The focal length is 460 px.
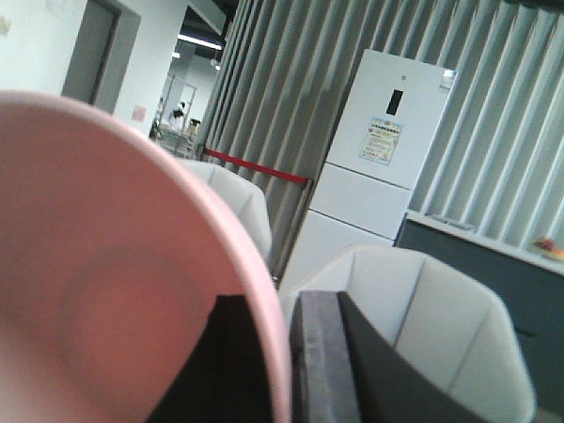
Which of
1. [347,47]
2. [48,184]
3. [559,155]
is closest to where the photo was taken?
[48,184]

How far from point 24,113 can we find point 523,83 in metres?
3.814

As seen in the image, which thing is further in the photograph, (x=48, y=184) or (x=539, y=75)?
(x=539, y=75)

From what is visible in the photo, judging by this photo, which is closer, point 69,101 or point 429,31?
point 69,101

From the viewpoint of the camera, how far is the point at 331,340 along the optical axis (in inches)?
3.92

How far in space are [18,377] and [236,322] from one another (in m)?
0.094

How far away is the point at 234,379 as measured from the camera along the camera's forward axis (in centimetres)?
8.7

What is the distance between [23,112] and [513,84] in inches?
149.50

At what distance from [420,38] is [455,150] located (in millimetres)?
892

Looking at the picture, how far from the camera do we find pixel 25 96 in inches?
4.17

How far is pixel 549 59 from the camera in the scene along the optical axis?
3.305m

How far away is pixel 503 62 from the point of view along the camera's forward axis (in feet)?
11.117

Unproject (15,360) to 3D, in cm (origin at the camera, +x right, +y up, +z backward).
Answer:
(-8.8, -4.9, -15.3)

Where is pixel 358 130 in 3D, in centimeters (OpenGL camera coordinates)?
(48.3, 51.4, -292.6)

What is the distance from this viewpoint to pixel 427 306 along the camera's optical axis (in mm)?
987

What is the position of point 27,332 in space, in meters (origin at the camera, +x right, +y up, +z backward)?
(-0.086, -0.041, -0.157)

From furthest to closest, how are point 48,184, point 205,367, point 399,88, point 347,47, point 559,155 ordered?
point 347,47, point 559,155, point 399,88, point 48,184, point 205,367

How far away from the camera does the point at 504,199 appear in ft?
11.227

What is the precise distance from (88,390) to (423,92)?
2.911 m

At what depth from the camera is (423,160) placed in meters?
2.831

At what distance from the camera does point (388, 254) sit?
102.8cm

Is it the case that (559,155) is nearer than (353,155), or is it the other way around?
(353,155)

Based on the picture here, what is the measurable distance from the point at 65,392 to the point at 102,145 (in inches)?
3.50
